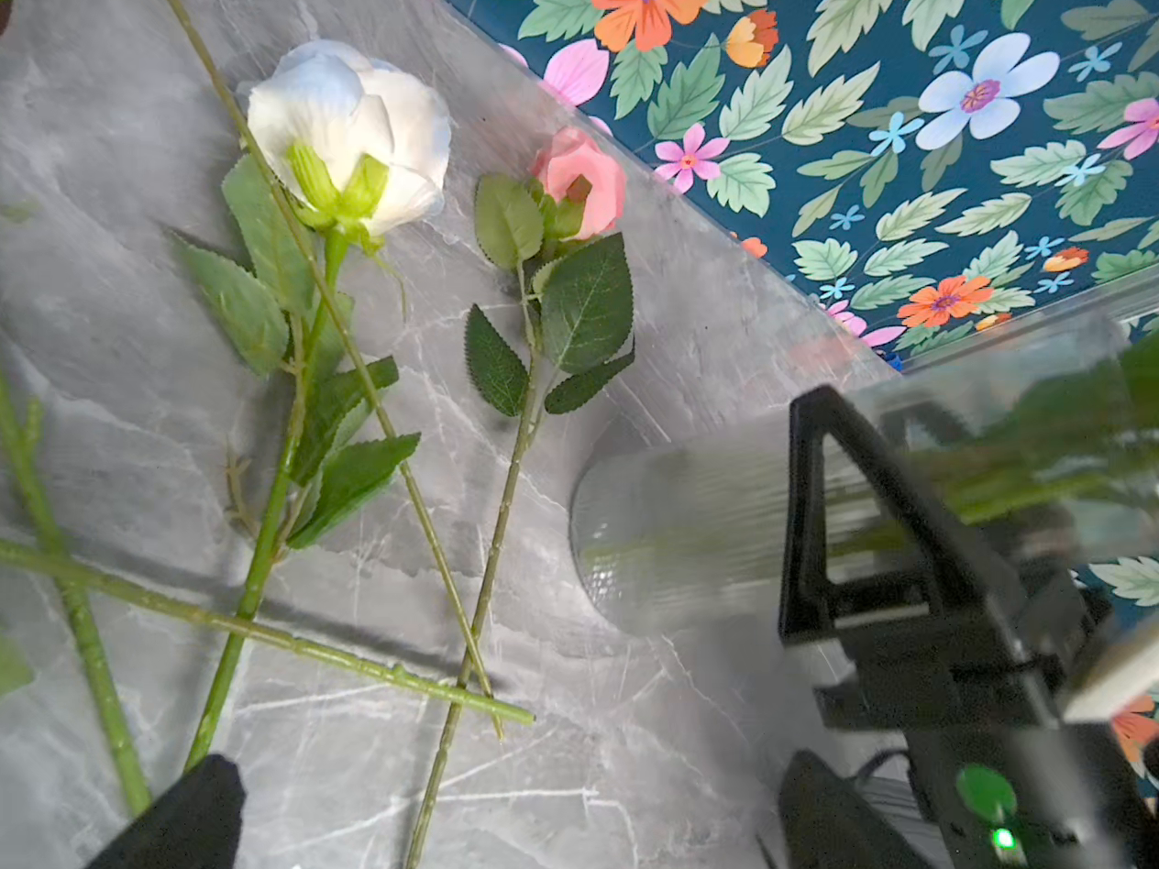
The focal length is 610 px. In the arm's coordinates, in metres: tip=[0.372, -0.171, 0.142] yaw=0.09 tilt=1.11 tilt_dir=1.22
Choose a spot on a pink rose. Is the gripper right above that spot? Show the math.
Pink rose: at (571, 159)
Where the gripper would land: (246, 780)
Offset right in the image: about 0.096 m
Offset up in the image: about 0.269 m
Image right, in the arm's axes = (cos(yaw), sin(yaw)) = (cos(0.09), sin(0.09)) = (0.996, 0.090)
Image up, in the arm's axes = (-sin(yaw), cos(yaw)) = (-0.090, 0.996)
Move = offset right * image right + offset up * image up = 0.096 * (0.996, 0.090) + 0.269 * (-0.090, 0.996) = (0.071, 0.277) m
New position = tip + move = (0.372, -0.171) + (0.071, 0.277) = (0.443, 0.106) m
Distance to move = sqrt(0.071^2 + 0.277^2) = 0.286 m
Lined up (within 0.02 m)? 0.286 >= 0.02, so no
